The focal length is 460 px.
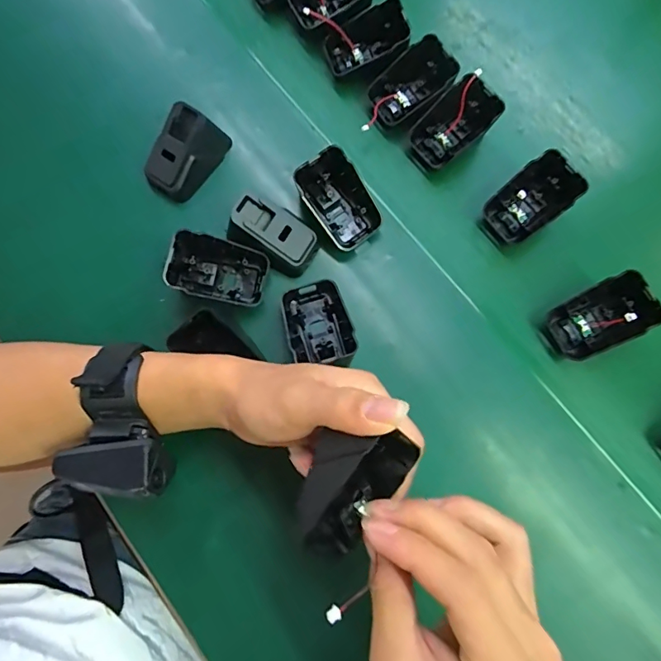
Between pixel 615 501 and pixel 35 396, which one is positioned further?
pixel 615 501

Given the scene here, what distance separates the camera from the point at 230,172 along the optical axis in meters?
0.372

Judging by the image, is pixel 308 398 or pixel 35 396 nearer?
pixel 308 398

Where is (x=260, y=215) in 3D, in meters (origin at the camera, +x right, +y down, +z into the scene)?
(-0.052, -0.085, 0.339)

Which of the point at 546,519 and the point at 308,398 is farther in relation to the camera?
the point at 546,519

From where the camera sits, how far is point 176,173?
1.154 ft

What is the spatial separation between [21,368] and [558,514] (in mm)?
363

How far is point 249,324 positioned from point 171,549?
165 mm

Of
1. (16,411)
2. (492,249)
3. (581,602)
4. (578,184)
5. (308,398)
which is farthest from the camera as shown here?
(492,249)

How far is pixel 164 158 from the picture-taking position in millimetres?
354

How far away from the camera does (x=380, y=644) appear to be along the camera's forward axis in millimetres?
201

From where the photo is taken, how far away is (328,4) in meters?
0.403

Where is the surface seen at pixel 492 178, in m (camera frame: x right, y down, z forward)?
(0.135, -0.128, 0.385)

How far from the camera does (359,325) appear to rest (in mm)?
344

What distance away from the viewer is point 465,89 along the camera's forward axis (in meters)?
0.355

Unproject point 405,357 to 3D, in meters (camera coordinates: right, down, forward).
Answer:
(0.056, 0.020, 0.342)

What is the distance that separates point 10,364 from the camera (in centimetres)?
28.4

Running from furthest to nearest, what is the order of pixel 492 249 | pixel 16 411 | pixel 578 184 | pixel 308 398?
pixel 492 249 > pixel 578 184 > pixel 16 411 > pixel 308 398

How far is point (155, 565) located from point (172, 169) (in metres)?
0.286

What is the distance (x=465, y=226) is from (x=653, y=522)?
0.252 metres

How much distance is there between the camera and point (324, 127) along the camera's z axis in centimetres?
38.8

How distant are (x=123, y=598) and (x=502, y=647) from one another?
0.330 meters

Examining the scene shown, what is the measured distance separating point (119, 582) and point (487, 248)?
1.361 ft
